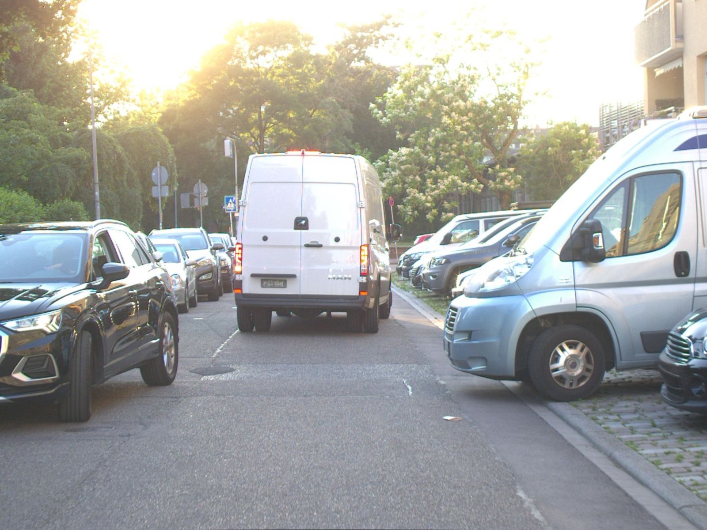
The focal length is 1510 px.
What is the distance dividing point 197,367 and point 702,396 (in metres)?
7.15

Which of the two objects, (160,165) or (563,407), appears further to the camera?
(160,165)

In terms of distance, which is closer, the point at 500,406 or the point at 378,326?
the point at 500,406

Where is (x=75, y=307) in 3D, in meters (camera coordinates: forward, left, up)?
(11.47, 2.11, -0.32)

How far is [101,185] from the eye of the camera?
54.9 m

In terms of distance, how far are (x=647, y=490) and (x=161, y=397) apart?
5.66m

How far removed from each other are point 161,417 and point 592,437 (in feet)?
11.0

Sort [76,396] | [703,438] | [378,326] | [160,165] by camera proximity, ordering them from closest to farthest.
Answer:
1. [703,438]
2. [76,396]
3. [378,326]
4. [160,165]

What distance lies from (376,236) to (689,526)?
44.0 feet

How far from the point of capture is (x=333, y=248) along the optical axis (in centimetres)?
2102

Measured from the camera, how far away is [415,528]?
7598 millimetres

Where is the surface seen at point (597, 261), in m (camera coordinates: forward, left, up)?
(13.04, -2.09, 0.03)

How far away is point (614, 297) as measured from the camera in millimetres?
13043

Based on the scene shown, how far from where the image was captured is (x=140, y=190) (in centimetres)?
5556

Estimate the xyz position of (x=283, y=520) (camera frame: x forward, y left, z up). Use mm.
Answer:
(7688, 358, -1288)

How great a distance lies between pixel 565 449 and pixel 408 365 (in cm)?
633

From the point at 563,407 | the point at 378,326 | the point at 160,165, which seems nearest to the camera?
the point at 563,407

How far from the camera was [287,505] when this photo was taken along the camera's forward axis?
8.06m

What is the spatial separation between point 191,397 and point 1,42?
1507cm

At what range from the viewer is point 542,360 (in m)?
13.0

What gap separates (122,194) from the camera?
54811mm

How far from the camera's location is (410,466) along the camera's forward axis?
31.3 feet
